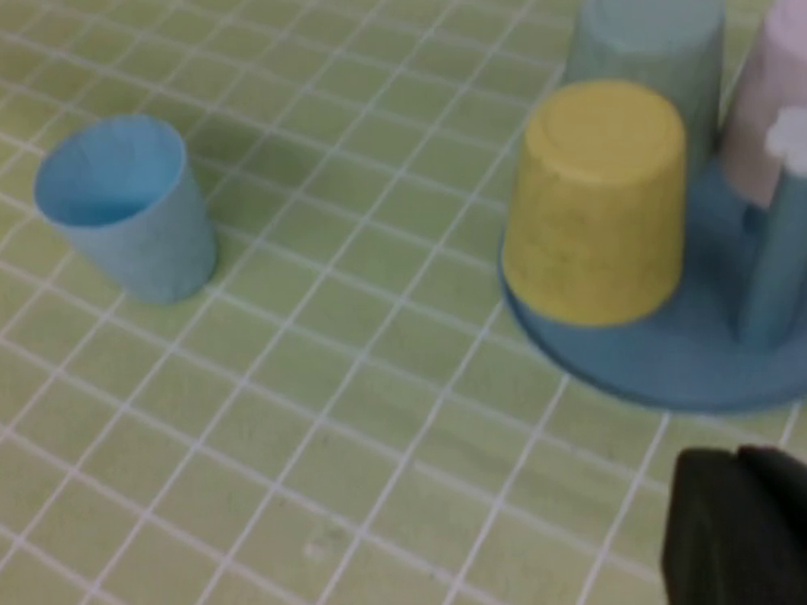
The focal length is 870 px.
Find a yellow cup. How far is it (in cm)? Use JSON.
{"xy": [598, 210], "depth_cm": 33.8}
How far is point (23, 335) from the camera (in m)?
0.467
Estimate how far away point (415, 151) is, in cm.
53.1
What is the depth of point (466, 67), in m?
0.568
